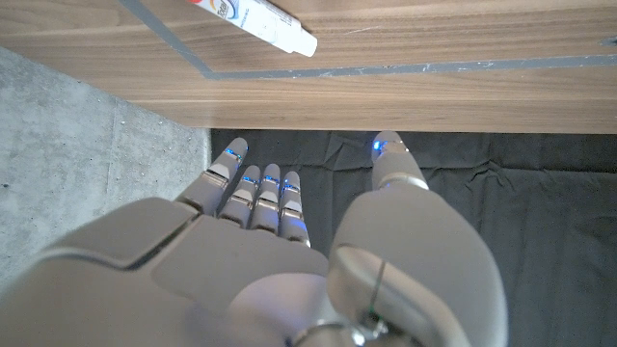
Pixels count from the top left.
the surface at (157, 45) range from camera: 234 mm
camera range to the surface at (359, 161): 589 mm
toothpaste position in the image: (257, 22)
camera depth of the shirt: No shirt visible
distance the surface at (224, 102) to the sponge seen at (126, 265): Not in frame
